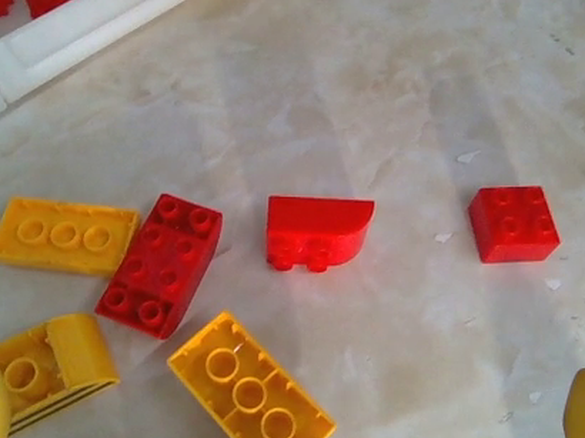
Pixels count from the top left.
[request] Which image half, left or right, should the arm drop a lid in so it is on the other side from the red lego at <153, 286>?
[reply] right
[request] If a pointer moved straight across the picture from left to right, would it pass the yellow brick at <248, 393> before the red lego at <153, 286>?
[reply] no
